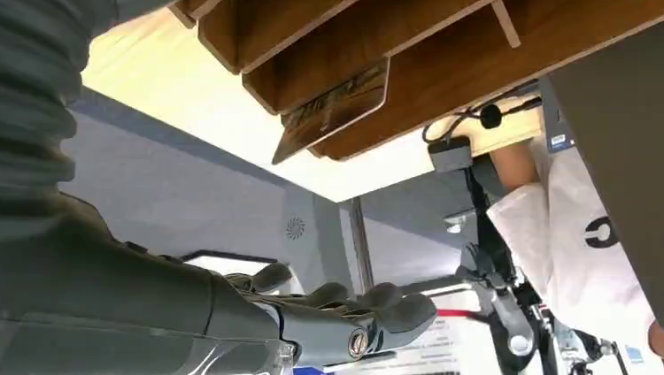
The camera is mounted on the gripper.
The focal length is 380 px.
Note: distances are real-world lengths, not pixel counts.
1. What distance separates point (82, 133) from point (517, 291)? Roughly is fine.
82 inches
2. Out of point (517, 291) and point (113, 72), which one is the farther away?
point (517, 291)
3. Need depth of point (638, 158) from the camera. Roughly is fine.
10 inches
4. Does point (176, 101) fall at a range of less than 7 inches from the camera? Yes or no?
no
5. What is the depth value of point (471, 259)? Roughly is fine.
76 inches
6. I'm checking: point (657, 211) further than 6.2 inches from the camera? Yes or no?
yes
